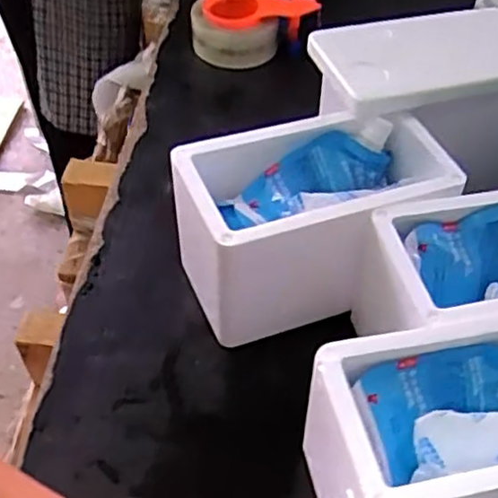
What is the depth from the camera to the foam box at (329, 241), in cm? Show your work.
Edges: (179, 248), (465, 185)
True size across the view ≈ 26.8 cm
Size in pixels = √((465 - 179)² + (248 - 185)²) = 293 px
Focal length ≈ 670 px
Distance from the camera = focal length × true size / size in pixels = 670 × 26.8 / 293 = 61.3 cm
